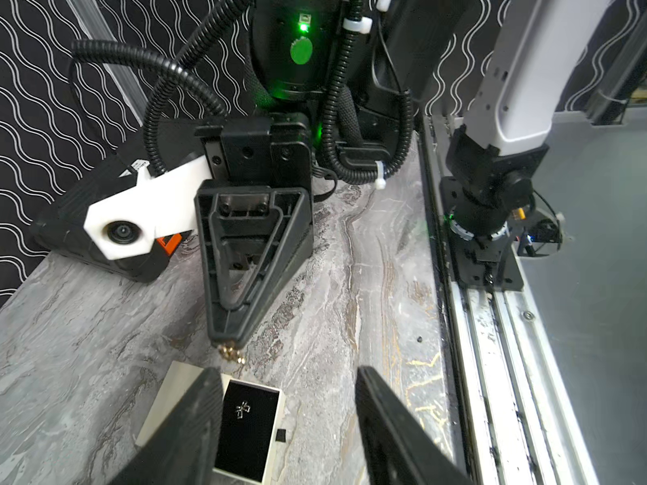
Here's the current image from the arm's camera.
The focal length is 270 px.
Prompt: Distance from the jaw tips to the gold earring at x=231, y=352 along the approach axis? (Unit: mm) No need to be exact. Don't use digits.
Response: Seventeen millimetres

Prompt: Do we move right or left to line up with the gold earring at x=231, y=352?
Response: Left

